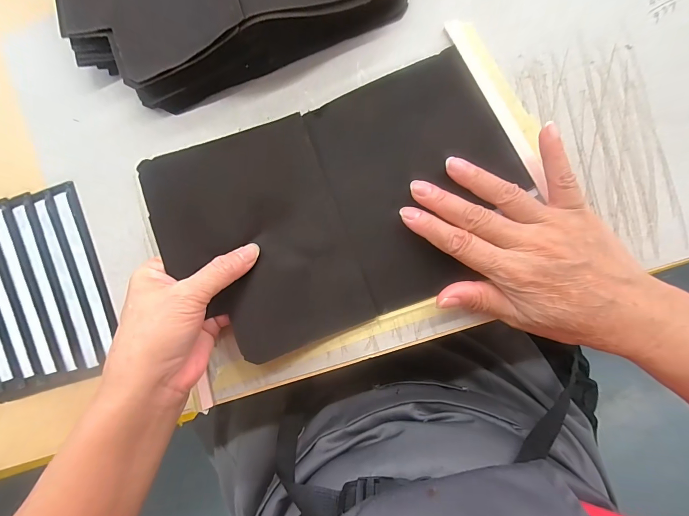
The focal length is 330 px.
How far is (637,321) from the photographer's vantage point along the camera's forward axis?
204 millimetres

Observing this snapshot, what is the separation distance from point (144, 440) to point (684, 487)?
1.423 metres

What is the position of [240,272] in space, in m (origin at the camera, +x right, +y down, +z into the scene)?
(-0.078, 0.011, 0.248)

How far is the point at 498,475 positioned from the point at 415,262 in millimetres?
152

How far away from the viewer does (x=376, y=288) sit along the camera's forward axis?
266mm

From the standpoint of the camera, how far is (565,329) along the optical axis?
21.9cm

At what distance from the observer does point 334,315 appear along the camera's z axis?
0.872ft

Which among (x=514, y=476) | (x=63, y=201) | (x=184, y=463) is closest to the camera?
(x=514, y=476)

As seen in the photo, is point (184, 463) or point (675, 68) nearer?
point (675, 68)

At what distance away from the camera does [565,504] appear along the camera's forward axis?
182 mm

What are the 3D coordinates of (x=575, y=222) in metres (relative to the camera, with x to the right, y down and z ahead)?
(0.156, -0.024, 0.223)

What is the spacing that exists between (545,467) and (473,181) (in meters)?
0.195

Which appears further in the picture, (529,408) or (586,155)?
(529,408)

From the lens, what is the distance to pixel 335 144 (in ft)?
0.864

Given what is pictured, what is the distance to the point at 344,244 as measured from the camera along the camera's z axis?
0.874 ft

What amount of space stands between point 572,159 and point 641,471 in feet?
4.388

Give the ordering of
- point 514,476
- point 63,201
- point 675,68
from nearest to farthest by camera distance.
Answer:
1. point 514,476
2. point 675,68
3. point 63,201

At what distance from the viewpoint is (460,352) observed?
37.4 cm

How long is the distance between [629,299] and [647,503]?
1393mm

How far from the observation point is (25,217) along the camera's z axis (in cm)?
29.5

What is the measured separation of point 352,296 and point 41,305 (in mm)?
283

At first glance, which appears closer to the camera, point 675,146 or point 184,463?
point 675,146

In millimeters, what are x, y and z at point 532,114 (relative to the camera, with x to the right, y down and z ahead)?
(141, -108, 248)
